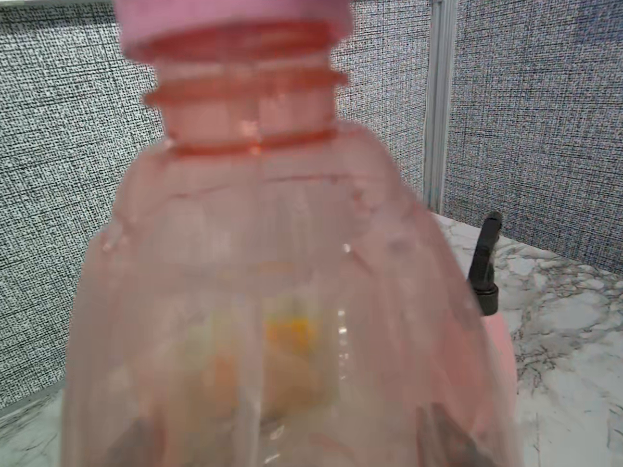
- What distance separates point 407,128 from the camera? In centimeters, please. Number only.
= 73.6
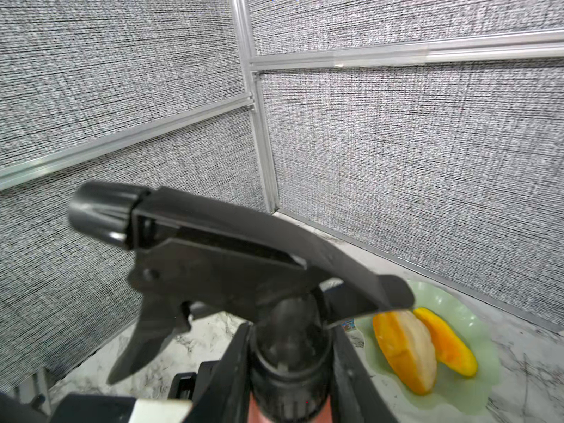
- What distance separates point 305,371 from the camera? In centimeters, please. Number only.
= 7.7
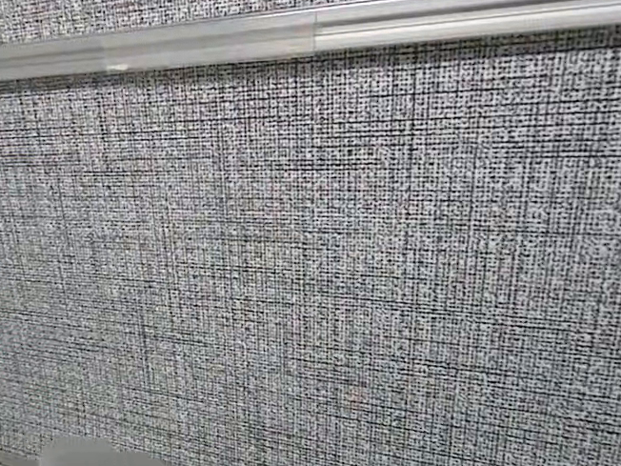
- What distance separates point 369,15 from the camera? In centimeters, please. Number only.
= 51.4
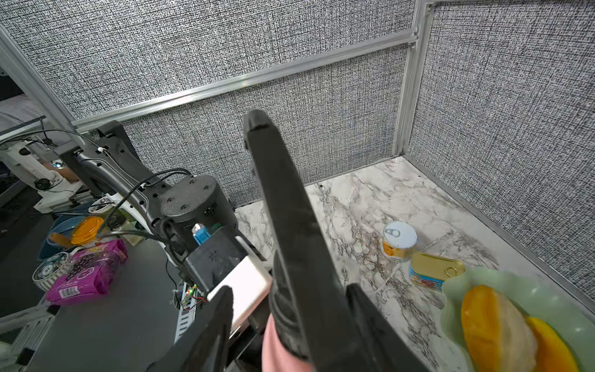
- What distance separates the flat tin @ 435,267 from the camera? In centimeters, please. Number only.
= 45.5
